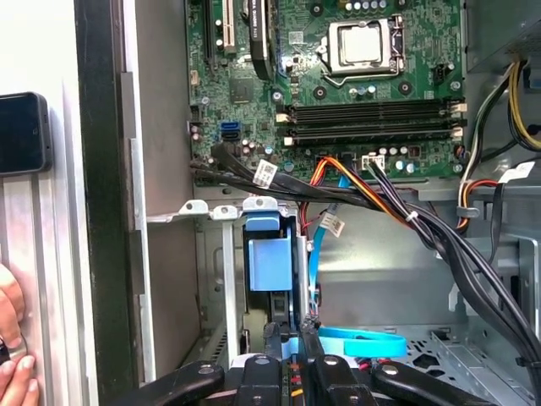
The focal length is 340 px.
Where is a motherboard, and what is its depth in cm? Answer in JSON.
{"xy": [299, 82], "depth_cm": 30.3}
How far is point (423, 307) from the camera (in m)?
0.32
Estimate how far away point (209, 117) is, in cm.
31.0
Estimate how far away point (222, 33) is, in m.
0.30
